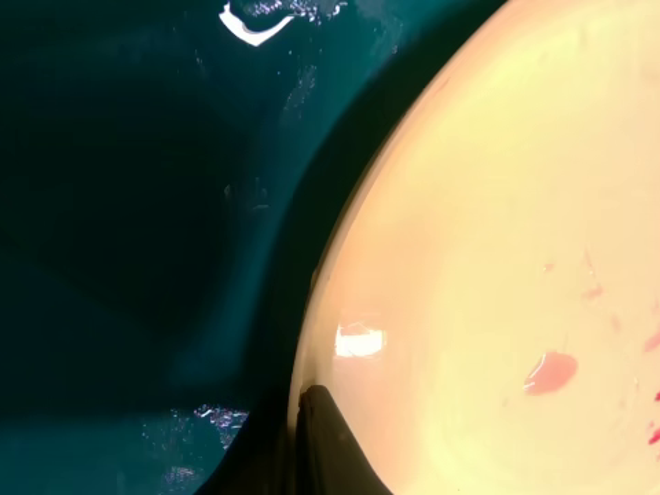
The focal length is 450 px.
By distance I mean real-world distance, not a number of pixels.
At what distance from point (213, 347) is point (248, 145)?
0.133ft

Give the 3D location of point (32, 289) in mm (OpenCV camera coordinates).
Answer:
(-53, 8, 76)

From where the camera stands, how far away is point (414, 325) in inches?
3.92

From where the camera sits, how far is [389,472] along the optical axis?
11.1 centimetres

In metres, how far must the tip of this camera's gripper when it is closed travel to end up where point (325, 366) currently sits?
0.011

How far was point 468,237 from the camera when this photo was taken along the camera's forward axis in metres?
0.097

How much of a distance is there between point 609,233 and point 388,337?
5.9cm

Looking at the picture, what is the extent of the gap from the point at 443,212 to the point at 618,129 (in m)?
0.044

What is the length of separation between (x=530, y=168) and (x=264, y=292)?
0.061 meters

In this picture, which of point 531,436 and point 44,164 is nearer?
point 44,164

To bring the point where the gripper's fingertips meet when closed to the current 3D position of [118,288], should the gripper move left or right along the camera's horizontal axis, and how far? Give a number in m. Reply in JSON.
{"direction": "left", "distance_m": 0.031}

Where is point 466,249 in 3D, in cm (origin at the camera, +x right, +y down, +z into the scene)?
(2.9, 0.0, 9.8)

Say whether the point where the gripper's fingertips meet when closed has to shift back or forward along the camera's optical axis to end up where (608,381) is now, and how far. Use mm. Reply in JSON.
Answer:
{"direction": "forward", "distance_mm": 32}

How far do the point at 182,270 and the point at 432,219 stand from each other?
0.051 meters

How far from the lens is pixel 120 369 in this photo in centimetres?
8.5

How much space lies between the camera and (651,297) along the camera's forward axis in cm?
12.1

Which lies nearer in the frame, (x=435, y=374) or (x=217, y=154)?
(x=217, y=154)

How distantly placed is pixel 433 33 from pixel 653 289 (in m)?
0.090

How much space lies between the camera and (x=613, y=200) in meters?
0.107

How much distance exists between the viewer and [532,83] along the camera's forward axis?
0.090m

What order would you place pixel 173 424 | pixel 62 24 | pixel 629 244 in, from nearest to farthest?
pixel 62 24 < pixel 173 424 < pixel 629 244

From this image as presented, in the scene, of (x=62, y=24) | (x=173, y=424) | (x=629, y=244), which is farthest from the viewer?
(x=629, y=244)

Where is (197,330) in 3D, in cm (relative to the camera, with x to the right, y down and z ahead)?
(-2.6, 1.6, 8.7)

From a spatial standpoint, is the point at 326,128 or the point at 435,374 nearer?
the point at 326,128

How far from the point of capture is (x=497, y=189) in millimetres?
95

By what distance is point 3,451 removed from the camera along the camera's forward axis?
83 millimetres

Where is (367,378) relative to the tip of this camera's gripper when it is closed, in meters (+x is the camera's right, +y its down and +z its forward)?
(0.017, -0.005, 0.005)
